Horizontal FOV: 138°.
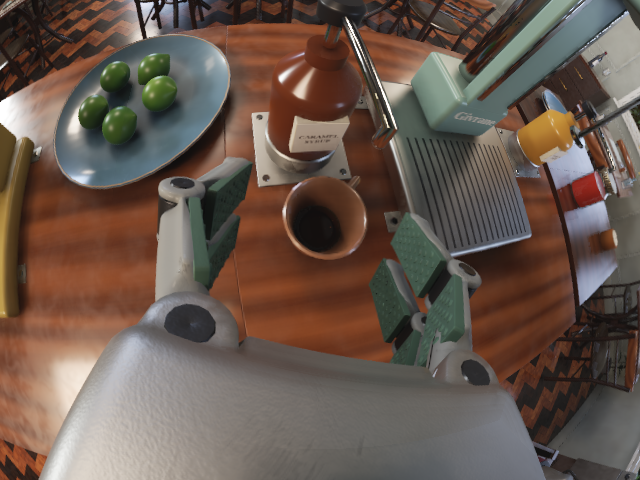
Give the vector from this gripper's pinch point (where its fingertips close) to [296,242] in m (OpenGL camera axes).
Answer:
(-0.017, -0.002, -0.076)

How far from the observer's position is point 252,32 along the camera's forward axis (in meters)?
0.322

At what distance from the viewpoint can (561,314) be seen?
343 millimetres

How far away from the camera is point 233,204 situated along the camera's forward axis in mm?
108

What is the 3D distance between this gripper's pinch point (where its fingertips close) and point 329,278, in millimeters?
144

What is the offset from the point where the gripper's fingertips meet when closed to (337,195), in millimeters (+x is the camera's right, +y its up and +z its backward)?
(17, 41, -111)

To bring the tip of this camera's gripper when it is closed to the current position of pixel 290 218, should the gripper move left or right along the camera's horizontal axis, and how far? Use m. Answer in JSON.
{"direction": "left", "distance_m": 0.024}

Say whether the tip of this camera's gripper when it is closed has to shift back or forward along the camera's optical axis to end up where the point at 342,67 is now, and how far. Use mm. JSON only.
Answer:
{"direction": "forward", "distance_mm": 39}

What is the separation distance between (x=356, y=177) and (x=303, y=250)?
89 mm

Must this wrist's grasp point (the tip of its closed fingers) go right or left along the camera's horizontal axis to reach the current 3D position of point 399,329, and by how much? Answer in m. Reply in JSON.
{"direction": "right", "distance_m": 0.038}

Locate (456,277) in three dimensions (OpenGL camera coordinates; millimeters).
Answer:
(48, -13, -85)

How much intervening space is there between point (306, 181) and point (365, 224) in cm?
6.1

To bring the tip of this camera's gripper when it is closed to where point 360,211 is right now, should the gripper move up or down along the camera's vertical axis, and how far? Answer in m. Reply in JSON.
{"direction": "up", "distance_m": 0.025}

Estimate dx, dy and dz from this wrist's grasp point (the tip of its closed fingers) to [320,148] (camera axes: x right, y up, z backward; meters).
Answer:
(0.002, 0.084, -0.105)

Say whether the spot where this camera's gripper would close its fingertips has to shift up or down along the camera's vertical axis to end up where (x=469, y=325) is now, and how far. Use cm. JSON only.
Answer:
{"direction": "down", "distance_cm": 2.3}

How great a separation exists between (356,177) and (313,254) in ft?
0.287

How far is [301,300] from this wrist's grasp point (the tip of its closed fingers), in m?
0.142

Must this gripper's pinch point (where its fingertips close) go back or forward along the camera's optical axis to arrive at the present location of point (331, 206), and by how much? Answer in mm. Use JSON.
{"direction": "forward", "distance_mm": 128}

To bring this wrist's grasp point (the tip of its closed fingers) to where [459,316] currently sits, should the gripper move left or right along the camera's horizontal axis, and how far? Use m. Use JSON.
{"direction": "right", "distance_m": 0.040}

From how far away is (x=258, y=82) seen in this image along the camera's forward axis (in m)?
0.301
